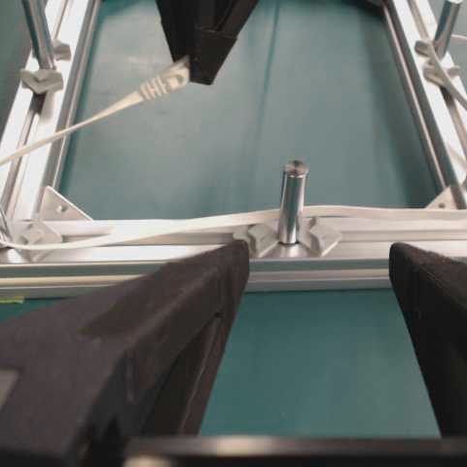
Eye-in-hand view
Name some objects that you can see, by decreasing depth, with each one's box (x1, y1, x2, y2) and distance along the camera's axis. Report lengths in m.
- metal cylindrical peg: [434, 0, 462, 59]; 0.420 m
- metal cylindrical peg: [22, 0, 55, 70]; 0.392 m
- metal cylindrical peg: [278, 161, 308, 245]; 0.291 m

